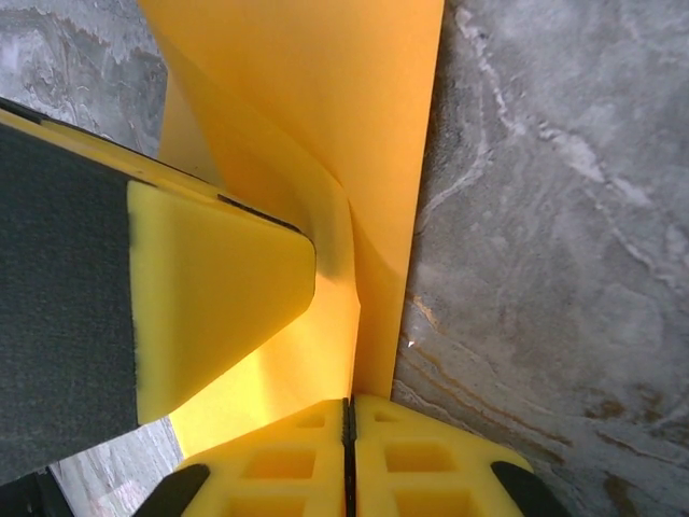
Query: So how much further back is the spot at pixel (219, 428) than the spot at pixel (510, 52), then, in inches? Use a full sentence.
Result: The spot at pixel (219, 428) is more remote from the camera than the spot at pixel (510, 52) by 3.0 inches.
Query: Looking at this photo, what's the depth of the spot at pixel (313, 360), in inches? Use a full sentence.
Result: The estimated depth of the spot at pixel (313, 360) from the camera is 3.9 inches.
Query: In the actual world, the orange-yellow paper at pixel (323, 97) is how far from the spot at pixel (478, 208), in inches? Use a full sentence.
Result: The distance from the orange-yellow paper at pixel (323, 97) to the spot at pixel (478, 208) is 1.6 inches.
